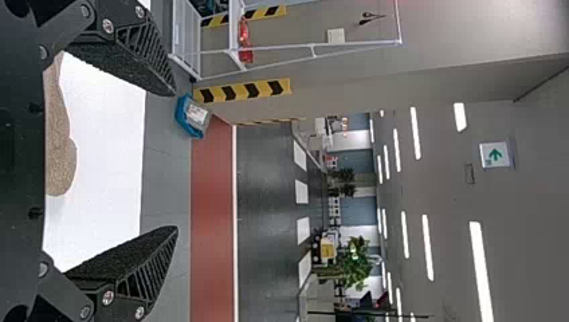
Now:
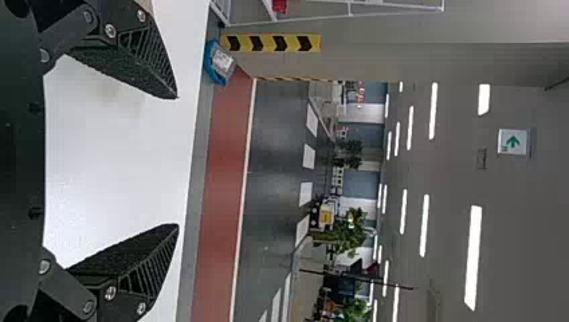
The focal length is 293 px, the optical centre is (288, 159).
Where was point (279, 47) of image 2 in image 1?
[252, 94]
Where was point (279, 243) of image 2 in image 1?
[282, 287]
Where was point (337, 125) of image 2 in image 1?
[326, 156]
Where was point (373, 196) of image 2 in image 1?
[373, 222]
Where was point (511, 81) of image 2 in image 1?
[481, 97]
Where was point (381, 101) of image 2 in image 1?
[366, 127]
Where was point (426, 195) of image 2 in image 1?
[423, 215]
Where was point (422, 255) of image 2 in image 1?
[431, 278]
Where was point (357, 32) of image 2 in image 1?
[325, 71]
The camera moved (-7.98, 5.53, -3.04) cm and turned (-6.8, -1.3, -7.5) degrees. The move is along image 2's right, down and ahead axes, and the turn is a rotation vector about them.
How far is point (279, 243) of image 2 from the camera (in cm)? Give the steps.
In image 1: (282, 287)
Lens distortion: small
Corrected for the turn = (282, 287) rotated by (6.8, 1.3, 7.5) degrees = (275, 246)
Shift in x = 275 − 279 = -4 px, too small to triangulate
Depth by eye ≈ 516.5 cm
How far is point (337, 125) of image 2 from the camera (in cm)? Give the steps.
In image 1: (326, 156)
Lens distortion: small
Corrected for the turn = (326, 156) rotated by (6.8, 1.3, 7.5) degrees = (335, 127)
Shift in x = 335 − 337 = -2 px, too small to triangulate
Depth by eye ≈ 1470.3 cm
